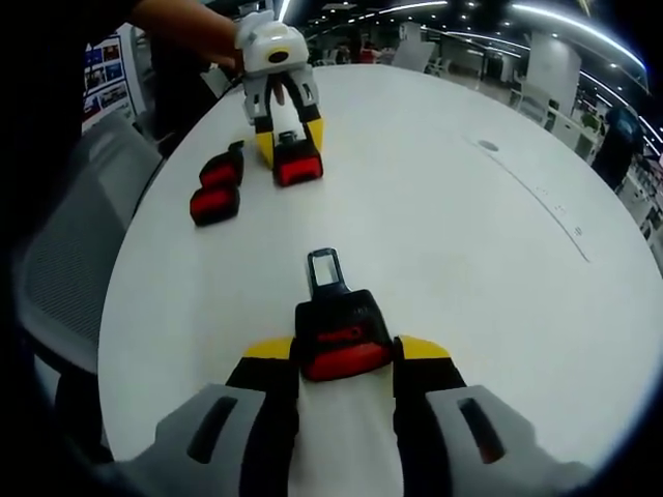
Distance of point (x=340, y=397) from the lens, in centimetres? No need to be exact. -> 10 cm
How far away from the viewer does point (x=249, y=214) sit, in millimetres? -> 202 mm
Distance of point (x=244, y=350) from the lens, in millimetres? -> 119 mm
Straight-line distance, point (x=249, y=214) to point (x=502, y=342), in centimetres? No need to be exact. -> 24 cm
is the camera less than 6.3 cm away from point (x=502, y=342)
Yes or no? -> no
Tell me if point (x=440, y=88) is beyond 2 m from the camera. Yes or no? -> no
